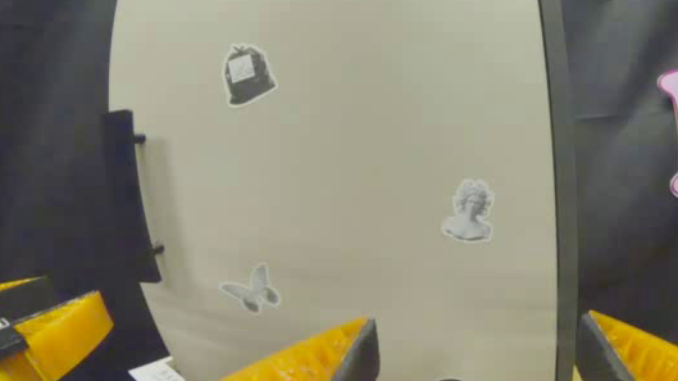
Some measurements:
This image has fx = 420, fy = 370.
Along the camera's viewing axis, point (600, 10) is 29 inches out.
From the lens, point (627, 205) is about 30 inches away.
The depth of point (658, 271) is 28 inches.
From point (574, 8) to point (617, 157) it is 17 inches.
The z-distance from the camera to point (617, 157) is 30 inches.
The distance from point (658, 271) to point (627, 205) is 8 inches.
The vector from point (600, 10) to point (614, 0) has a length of 2 inches.
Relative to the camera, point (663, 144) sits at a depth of 27 inches.
